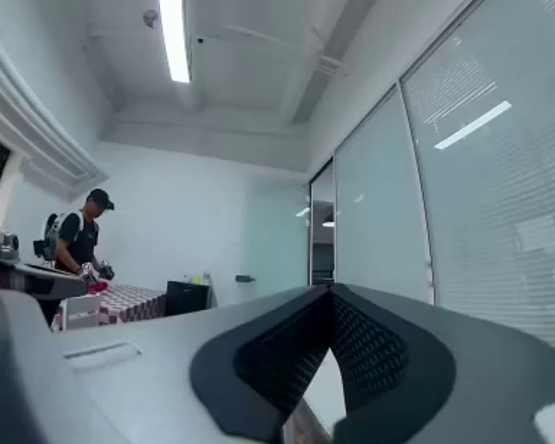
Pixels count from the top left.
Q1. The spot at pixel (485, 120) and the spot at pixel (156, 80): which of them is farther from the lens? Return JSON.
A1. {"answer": "spot at pixel (156, 80)"}

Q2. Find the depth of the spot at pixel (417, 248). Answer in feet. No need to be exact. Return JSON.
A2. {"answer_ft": 3}

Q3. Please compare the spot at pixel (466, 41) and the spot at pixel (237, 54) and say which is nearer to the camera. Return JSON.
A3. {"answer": "spot at pixel (466, 41)"}

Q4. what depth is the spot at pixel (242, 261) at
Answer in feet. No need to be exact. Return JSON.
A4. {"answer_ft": 9}

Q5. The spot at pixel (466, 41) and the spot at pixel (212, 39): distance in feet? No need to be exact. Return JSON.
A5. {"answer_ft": 8}

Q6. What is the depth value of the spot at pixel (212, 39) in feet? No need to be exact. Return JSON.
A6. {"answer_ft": 7}

